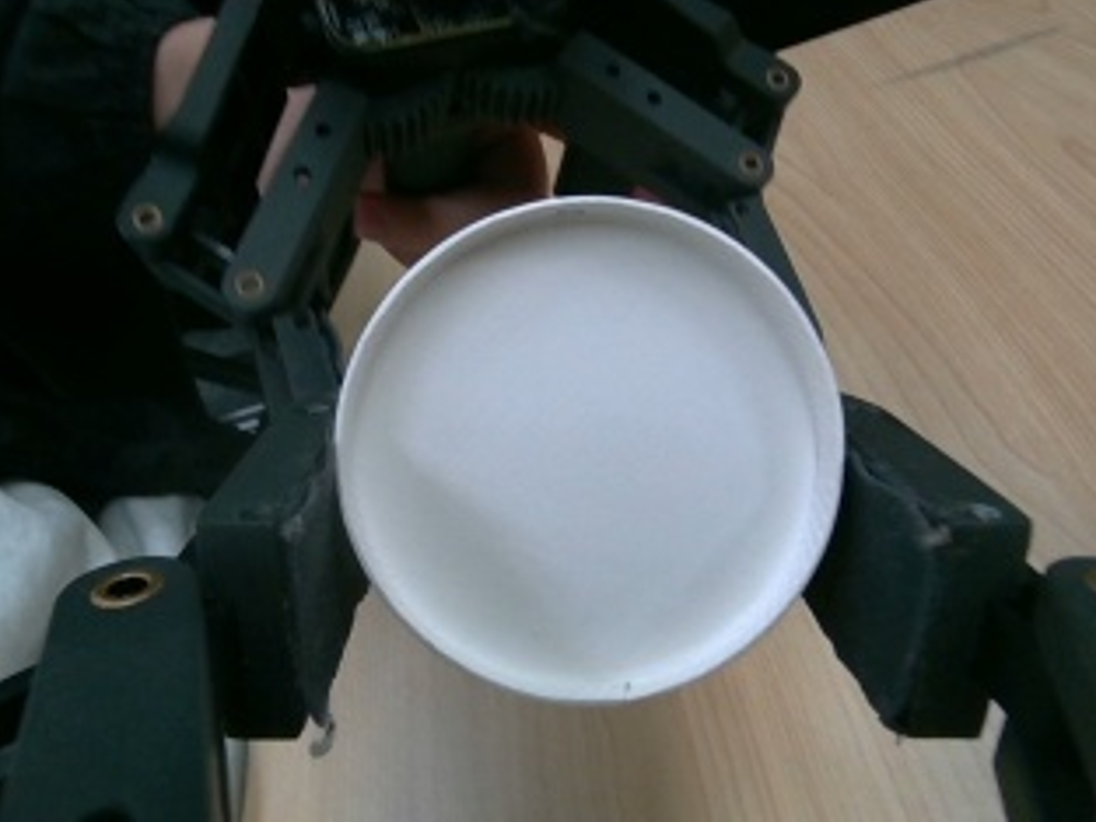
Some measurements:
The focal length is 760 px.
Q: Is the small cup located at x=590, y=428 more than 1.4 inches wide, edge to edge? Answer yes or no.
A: yes
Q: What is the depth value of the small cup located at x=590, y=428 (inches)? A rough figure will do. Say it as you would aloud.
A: three inches
